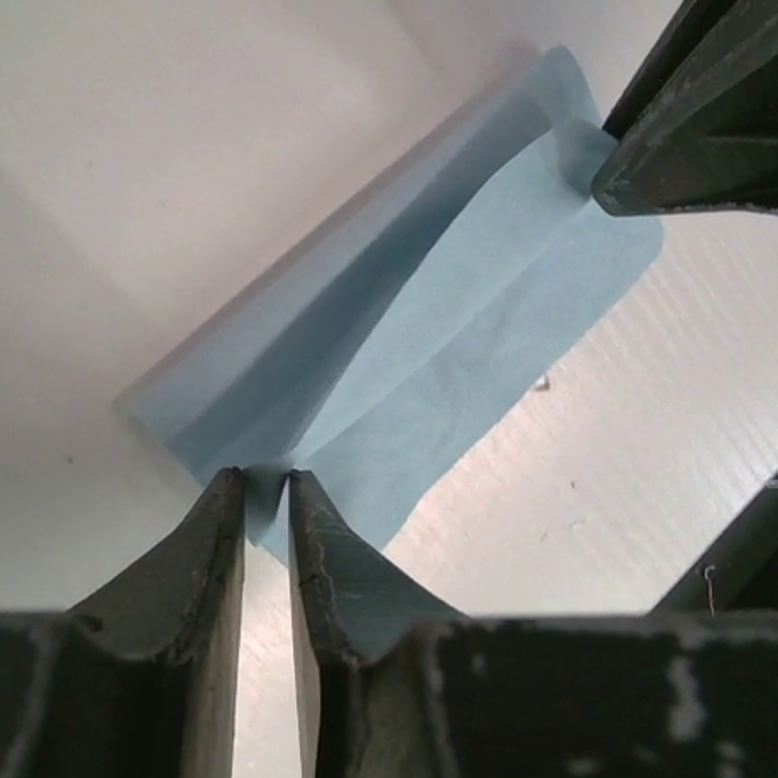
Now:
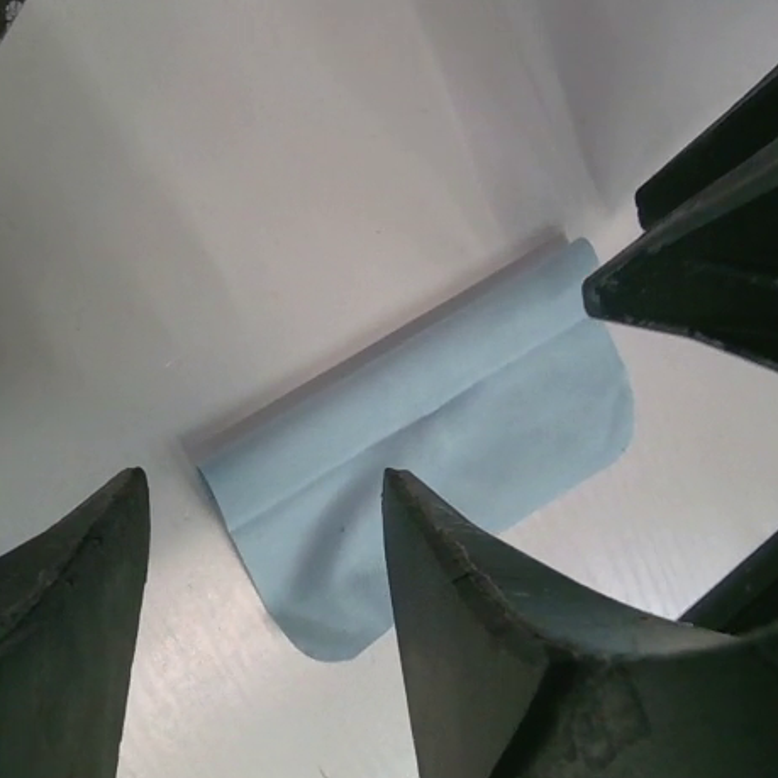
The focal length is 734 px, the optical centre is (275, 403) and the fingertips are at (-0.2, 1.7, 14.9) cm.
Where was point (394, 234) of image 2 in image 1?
[317, 90]
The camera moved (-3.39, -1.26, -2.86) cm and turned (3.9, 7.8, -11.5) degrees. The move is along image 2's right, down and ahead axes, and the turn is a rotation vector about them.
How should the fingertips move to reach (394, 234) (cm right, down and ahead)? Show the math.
Match in image 1: (317, 90)
Lens distortion: small
Corrected for the turn = (317, 90) rotated by (-3.9, -7.8, 11.5) degrees = (273, 153)
Disparity in x = 273 - 394 = -121 px
Pixels from centre = 273 - 275 = -2 px
Depth = (focal length × move right - pixels from centre × move ahead) / disparity = (734 × (-3.39) - (-2) × (-2.86)) / (-121) = (-2488.26 - 5.72) / (-121) = -2493.98 / (-121) = 20.6 cm
Right of the camera = (x - centre x) × depth / focal length = (394 - 275) × 20.6 / 734 = 3.3 cm
Down from the camera = (y - centre y) × depth / focal length = (234 - 403) × 20.6 / 734 = -4.7 cm
Offset = (right, down, depth) - fingertips = (3.3, -4.7, 20.6) - (-0.2, 1.7, 14.9) = (3.5, -6.4, 5.7) cm
Would closing now pinch that exact spot? no
